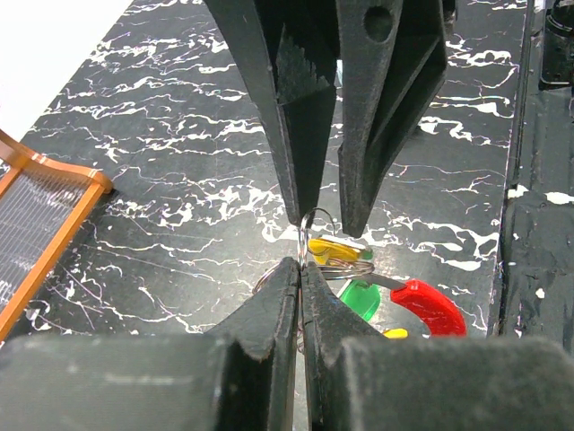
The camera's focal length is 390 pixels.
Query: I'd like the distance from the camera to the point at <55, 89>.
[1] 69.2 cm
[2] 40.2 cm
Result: [1]
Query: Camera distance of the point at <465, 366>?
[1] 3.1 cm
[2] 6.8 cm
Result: [1]
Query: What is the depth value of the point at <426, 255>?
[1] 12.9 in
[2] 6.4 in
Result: [1]
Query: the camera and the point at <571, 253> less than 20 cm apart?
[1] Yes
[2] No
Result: [2]
